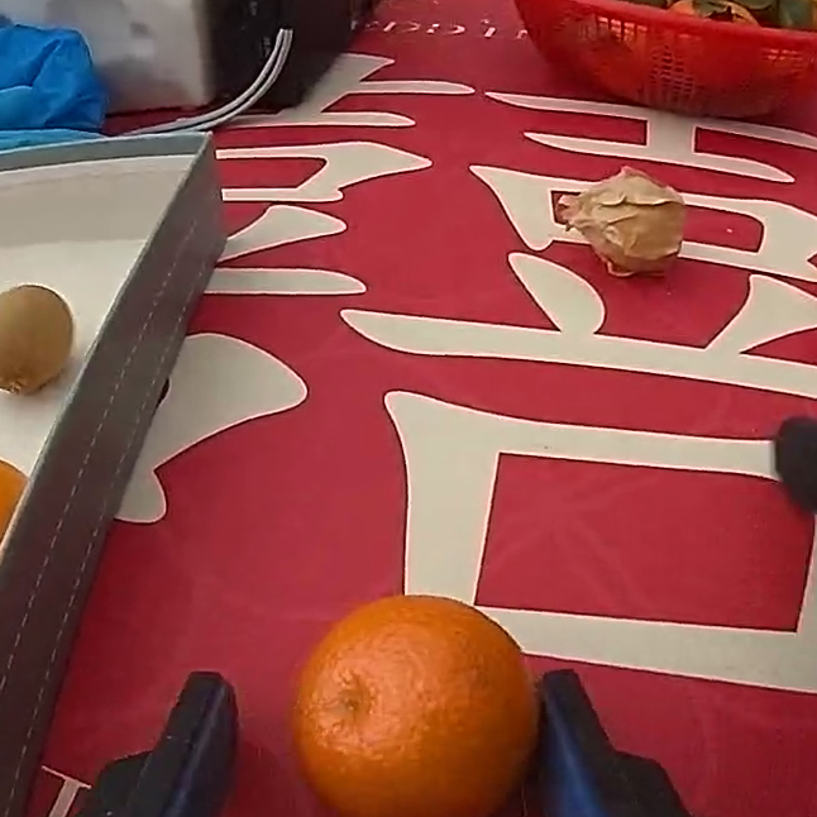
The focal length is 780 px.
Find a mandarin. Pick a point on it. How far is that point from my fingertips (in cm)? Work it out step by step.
Where the fingertips would meet: pixel (378, 701), depth: about 13.1 cm
Mandarin: pixel (415, 713), depth: about 10.1 cm
Ahead = object depth - fingertip depth = 10.1 - 13.1 = -3.0 cm
Right of the fingertips: about 0.5 cm
Down from the fingertips: about -0.6 cm
Distance = sqrt(ahead^2 + right^2 + down^2) = sqrt((-3.0)^2 + 0.5^2 + (-0.6)^2) = 3.1 cm
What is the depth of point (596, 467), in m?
0.160
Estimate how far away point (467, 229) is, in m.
0.220
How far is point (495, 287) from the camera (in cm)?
20.1
